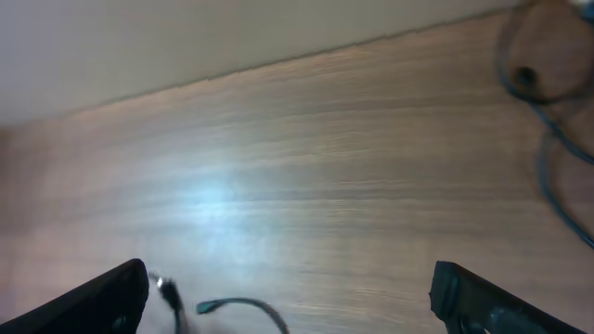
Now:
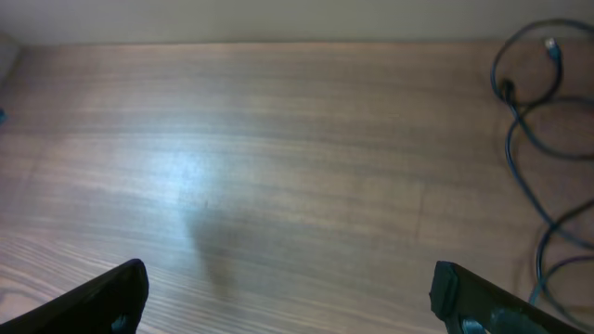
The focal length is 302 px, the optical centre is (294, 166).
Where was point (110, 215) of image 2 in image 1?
hidden
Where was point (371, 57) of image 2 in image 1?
[336, 73]
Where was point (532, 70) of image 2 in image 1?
[559, 44]
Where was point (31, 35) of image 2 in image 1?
out of view
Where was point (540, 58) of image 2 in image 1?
[569, 25]
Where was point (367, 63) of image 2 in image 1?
[331, 82]
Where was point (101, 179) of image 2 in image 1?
[72, 276]
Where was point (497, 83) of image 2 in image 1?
[509, 74]
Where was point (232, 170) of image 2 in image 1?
[199, 249]
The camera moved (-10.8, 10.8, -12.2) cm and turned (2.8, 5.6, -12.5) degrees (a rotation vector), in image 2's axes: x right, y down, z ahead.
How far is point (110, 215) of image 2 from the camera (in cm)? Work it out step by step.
In image 1: hidden, so can't triangulate
Depth ~ 60.8 cm
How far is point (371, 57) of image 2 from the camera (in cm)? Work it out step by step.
In image 1: (336, 73)
Lens distortion: small
Corrected for the turn = (336, 73) rotated by (-2.8, -5.6, 12.5) degrees = (323, 98)
Parallax in x = 323 - 371 = -48 px
Pixels from centre = 323 - 294 = 29 px
Depth = (focal length * move right - pixels from centre * move ahead) / parallax = (302 * (-10.8) - 29 * (-12.2)) / (-48) = (-3261.6 - (-353.8)) / (-48) = -2907.8 / (-48) = 60.6 cm
